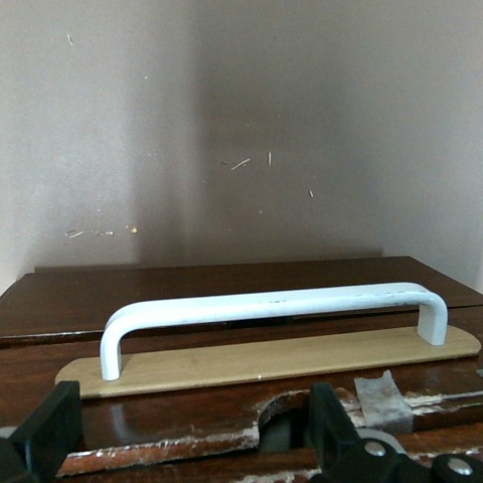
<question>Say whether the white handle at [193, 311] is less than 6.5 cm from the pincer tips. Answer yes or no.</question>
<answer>yes</answer>
